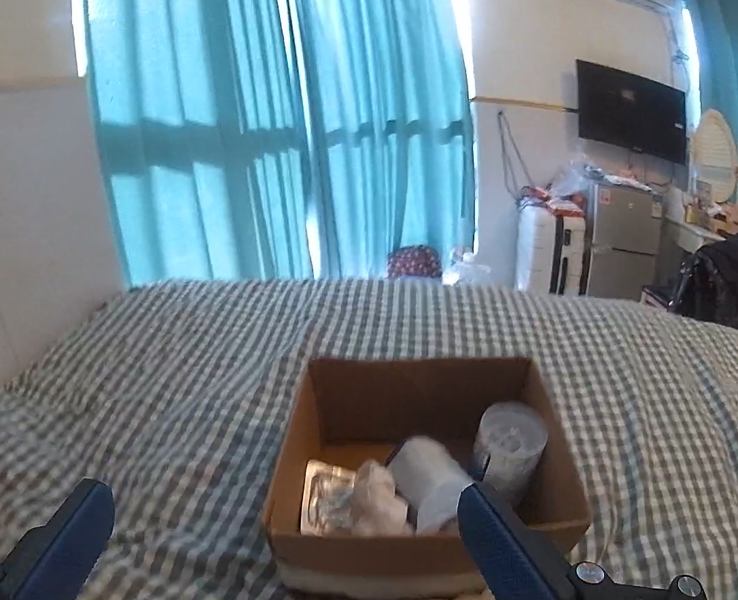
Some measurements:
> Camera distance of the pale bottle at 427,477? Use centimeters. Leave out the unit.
31.3
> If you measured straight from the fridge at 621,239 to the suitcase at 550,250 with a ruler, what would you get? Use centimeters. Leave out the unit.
39.5
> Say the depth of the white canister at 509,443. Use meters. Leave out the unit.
0.308
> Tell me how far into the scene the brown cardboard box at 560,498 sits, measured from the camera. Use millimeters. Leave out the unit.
268
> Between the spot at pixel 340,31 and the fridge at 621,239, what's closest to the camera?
fridge at 621,239
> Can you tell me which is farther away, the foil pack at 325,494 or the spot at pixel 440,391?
spot at pixel 440,391
